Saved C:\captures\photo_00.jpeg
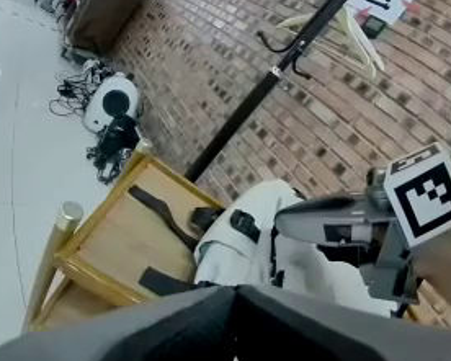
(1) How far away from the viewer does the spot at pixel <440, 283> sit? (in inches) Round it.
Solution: About 8 in from the camera.
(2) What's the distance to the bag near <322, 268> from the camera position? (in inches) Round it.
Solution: Approximately 14 in.
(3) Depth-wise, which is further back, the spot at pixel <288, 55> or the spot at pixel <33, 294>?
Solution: The spot at pixel <288, 55>, by depth.
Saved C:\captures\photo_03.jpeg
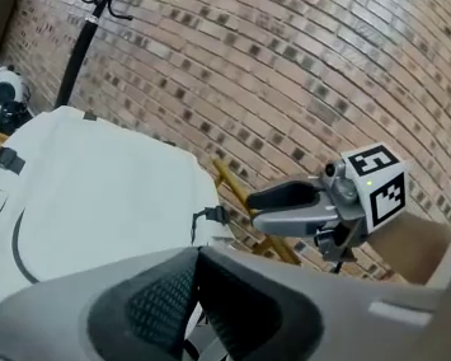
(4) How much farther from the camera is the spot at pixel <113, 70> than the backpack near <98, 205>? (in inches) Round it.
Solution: 22 in farther.
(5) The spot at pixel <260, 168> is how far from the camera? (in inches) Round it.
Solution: The camera is 30 in from the spot at pixel <260, 168>.
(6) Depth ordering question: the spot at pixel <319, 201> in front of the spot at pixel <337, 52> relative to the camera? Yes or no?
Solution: yes
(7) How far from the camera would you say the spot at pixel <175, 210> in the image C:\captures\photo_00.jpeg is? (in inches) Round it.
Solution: Around 17 in.
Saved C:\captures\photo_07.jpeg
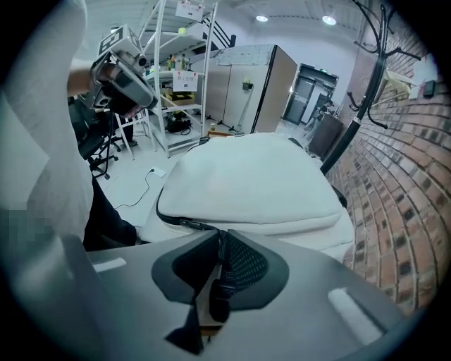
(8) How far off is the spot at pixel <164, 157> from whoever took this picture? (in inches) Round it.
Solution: I'd say 52 in.
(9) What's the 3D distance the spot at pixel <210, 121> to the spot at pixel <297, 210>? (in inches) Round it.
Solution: 118 in
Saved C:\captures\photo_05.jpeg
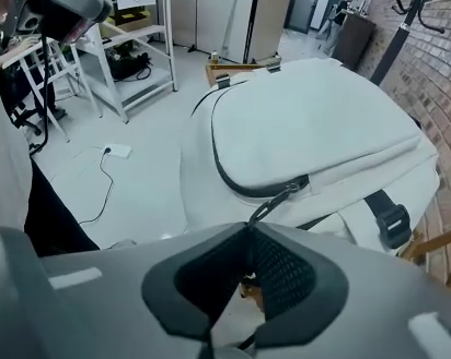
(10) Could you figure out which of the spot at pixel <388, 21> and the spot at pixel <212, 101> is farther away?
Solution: That's the spot at pixel <388, 21>.
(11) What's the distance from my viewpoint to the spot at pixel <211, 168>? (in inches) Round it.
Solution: It's roughly 9 in from the lens.
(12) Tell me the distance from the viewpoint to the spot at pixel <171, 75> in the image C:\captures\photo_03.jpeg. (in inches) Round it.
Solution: 29 in, roughly.
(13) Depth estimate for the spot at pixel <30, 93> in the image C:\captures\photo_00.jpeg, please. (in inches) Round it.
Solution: The spot at pixel <30, 93> in the image C:\captures\photo_00.jpeg sits about 54 in away.
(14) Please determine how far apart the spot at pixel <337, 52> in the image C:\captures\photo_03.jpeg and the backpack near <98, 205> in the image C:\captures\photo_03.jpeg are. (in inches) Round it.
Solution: Looks like 33 in.
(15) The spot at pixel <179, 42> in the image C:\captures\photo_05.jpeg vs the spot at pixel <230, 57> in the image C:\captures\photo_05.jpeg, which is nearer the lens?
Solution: Closer: the spot at pixel <230, 57> in the image C:\captures\photo_05.jpeg
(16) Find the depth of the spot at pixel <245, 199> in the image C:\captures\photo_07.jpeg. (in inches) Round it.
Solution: 5 in, roughly.
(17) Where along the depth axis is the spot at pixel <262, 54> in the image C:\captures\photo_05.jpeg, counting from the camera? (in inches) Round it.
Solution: About 76 in.
